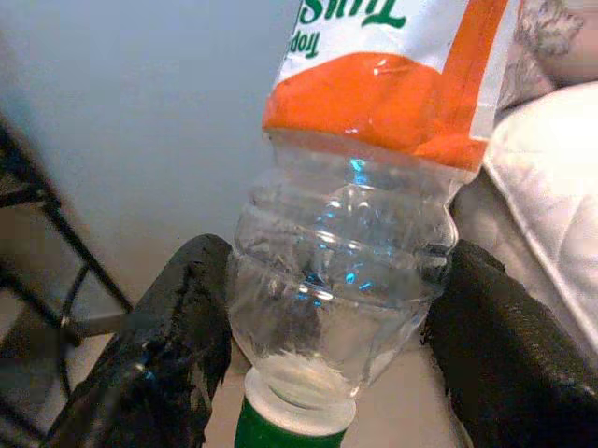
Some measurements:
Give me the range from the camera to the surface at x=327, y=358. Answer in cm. 8.0
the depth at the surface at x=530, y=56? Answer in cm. 45.2
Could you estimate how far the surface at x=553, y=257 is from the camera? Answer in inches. 17.2
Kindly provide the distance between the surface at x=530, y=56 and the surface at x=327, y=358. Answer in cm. 51.3
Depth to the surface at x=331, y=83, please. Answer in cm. 6.5
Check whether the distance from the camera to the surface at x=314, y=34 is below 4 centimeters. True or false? false
